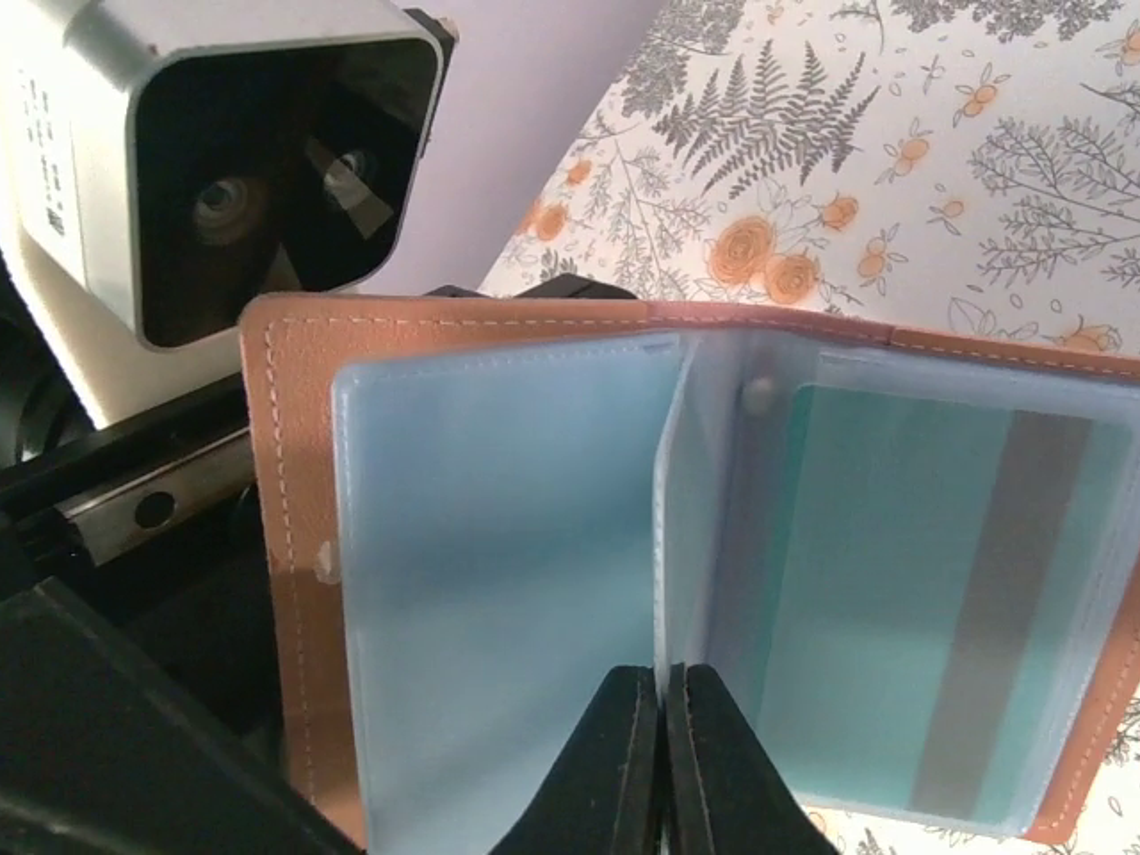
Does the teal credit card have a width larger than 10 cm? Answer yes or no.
no
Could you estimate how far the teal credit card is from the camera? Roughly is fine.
That's 11 cm.
